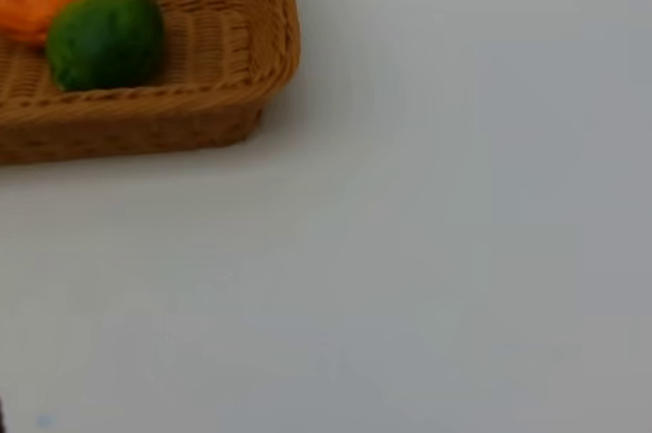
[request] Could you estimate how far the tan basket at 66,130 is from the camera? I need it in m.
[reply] 0.505
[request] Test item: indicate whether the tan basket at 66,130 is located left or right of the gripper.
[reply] left
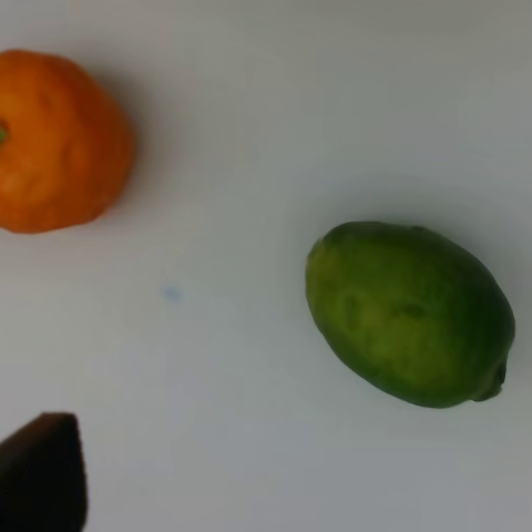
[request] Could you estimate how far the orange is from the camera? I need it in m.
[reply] 0.240
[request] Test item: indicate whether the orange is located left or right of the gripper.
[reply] left
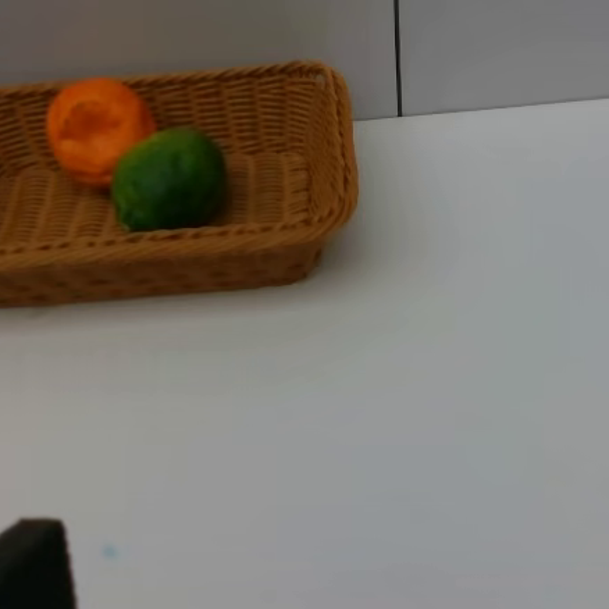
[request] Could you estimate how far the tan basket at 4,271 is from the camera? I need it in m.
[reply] 0.483
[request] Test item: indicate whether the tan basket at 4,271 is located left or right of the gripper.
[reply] left
